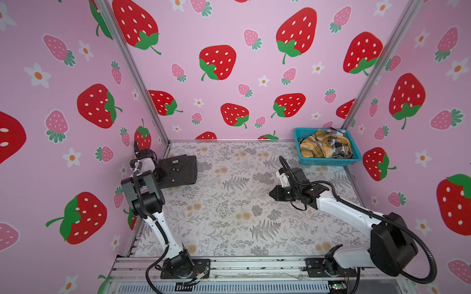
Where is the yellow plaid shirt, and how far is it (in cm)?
(317, 145), 105.6 cm
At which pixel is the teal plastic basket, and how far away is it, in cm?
(306, 161), 105.5 cm
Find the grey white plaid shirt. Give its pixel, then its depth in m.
(339, 150), 1.015 m
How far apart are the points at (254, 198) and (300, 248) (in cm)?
31.9
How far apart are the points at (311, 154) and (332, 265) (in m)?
0.565
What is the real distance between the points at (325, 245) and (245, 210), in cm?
39.7
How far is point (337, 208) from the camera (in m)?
0.534
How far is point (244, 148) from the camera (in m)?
1.197
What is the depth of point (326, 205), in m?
0.566
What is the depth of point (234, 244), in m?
0.820
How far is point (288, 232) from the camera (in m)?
0.853
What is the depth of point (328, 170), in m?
1.084
